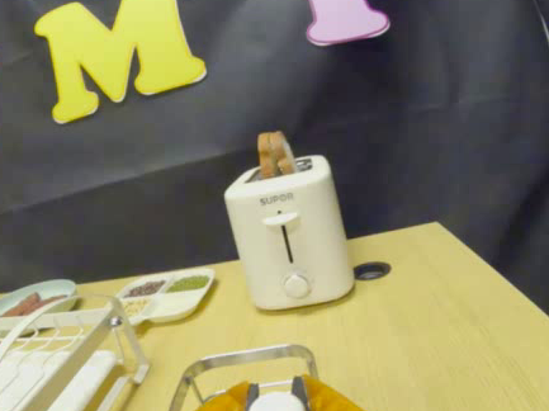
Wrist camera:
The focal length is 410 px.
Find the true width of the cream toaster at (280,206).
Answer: Approximately 11.5 centimetres.
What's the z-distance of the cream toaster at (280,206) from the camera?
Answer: Looks like 41.8 centimetres.
